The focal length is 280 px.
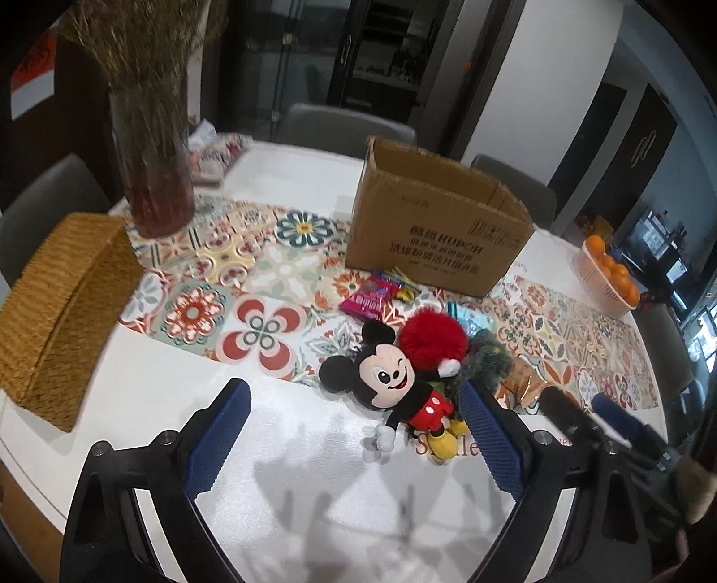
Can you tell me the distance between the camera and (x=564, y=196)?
7.333ft

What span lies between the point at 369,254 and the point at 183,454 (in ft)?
1.07

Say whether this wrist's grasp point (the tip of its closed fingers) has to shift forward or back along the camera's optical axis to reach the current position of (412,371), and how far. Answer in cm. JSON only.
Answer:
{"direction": "forward", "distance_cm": 13.2}

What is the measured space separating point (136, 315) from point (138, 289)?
0.04 meters

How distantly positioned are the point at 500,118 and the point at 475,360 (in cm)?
146.4

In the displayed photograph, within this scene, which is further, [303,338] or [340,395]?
[303,338]

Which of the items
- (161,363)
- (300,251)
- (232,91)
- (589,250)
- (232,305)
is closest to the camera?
(161,363)

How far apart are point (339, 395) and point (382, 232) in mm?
197

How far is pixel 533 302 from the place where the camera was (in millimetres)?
448

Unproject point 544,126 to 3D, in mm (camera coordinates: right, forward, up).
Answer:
(1037, 1000, 977)

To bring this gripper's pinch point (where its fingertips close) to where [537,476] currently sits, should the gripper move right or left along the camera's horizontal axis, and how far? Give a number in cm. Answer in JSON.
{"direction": "right", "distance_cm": 5.1}

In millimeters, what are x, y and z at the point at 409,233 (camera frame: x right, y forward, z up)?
(67, 326, 88)

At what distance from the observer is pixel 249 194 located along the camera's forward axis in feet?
1.49

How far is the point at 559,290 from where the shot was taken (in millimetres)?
506

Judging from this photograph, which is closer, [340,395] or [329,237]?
[340,395]

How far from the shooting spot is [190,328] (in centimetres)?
27.7

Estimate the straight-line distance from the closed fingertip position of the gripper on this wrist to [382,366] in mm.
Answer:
122

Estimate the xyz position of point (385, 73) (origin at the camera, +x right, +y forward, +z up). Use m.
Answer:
(0.361, 2.445, 2.800)

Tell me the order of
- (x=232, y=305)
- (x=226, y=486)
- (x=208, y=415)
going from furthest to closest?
(x=232, y=305) → (x=226, y=486) → (x=208, y=415)

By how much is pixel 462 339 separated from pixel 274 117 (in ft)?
5.42

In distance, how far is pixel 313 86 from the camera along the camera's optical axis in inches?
45.74

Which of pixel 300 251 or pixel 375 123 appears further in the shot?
pixel 375 123

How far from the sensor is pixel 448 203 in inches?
11.32

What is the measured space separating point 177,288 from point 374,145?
0.34m

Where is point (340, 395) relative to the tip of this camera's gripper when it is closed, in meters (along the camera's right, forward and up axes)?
(-0.015, 0.144, -0.059)

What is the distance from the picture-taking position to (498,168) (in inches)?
26.11

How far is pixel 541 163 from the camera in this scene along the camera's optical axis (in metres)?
1.18
